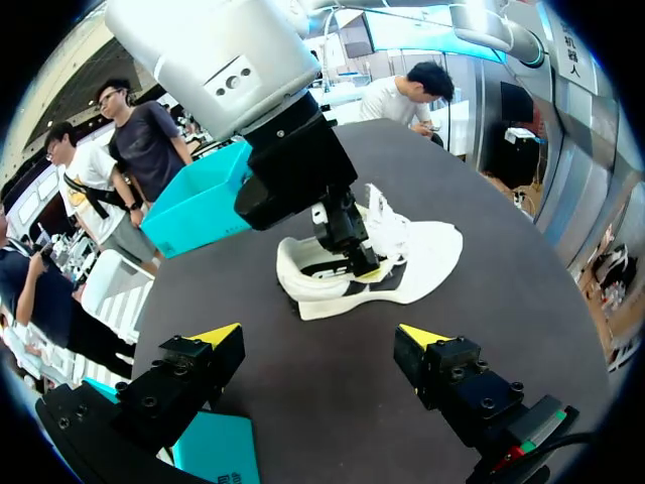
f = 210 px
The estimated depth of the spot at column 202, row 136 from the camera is 192.6 cm.
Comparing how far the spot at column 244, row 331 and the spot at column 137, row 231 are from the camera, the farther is the spot at column 137, row 231.
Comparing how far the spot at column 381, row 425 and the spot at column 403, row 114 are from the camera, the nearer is the spot at column 381, row 425.
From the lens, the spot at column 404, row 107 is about 95.0 cm away.
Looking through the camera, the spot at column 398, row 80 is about 82.8 cm away.
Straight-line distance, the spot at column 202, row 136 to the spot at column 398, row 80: 211.5 cm.
